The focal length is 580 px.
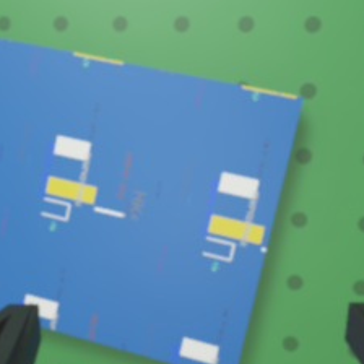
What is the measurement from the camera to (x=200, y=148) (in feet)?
0.839

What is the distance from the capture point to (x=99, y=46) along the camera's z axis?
0.277m

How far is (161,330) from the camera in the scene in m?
0.262

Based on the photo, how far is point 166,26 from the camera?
0.273m

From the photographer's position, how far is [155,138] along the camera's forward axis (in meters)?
0.258

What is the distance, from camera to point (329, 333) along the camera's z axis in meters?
0.273

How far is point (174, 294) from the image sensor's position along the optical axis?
0.854 ft
